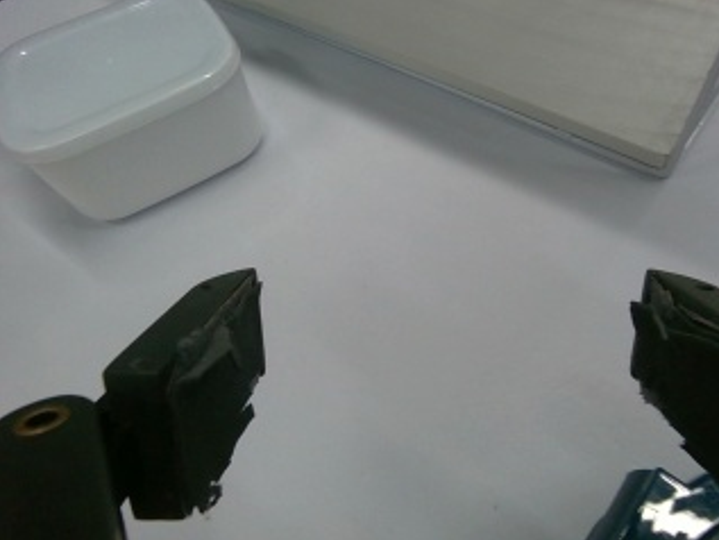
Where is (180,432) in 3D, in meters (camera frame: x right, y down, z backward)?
(-0.024, 0.022, -0.069)

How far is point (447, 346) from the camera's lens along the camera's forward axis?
219 mm

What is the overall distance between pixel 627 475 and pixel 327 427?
0.119m

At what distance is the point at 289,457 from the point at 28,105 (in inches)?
8.62

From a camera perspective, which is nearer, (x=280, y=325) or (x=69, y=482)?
(x=69, y=482)

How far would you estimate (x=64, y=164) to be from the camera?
10.03 inches

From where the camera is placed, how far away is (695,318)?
2.91 inches

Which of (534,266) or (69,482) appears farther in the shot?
(534,266)

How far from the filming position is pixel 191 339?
7.6 centimetres

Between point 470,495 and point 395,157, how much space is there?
7.24 inches

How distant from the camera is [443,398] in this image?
0.207 meters

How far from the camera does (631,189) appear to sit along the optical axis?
0.244 metres

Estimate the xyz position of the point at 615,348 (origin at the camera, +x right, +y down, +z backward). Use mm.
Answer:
(111, 34, -203)

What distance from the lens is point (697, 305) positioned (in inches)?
2.95

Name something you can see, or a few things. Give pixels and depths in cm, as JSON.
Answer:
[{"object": "box", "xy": [121, 100], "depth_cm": 25.3}]

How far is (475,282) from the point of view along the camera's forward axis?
234 mm

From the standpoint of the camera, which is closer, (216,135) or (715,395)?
(715,395)

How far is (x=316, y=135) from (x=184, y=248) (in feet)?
0.340
